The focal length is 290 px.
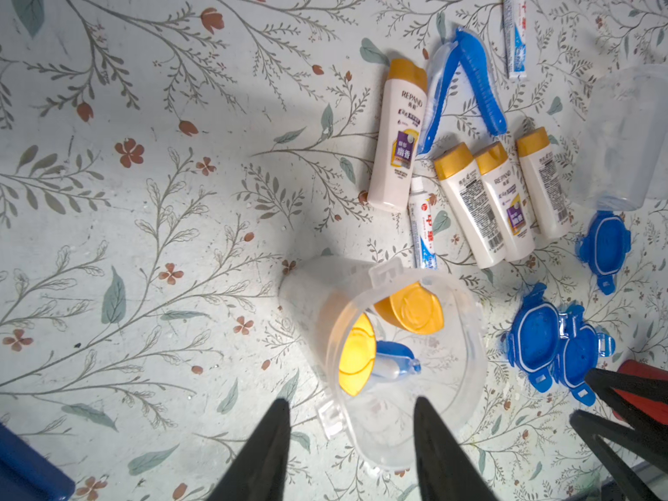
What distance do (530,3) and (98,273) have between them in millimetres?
484

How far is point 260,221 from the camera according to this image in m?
0.230

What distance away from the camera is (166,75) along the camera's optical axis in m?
0.202

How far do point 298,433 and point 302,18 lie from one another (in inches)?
12.53

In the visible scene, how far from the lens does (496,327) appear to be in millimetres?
333

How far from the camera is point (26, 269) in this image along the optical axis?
183 mm

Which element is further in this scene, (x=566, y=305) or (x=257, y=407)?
(x=566, y=305)

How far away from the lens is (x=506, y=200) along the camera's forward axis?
292 millimetres

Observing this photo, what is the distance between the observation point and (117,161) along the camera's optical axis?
7.69 inches

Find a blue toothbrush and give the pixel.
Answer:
(396, 351)

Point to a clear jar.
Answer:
(464, 347)

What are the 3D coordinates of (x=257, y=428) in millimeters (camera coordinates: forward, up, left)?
(81, -45, 21)

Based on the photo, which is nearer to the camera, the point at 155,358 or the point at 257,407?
the point at 155,358

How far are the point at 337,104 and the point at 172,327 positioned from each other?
206 mm

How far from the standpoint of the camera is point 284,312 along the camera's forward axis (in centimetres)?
24.1

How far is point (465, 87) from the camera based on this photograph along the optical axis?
0.968 ft

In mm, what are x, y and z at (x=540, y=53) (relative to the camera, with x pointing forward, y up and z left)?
(332, 218, -245)

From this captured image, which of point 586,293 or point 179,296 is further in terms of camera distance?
point 586,293

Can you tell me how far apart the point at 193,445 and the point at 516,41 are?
462 millimetres
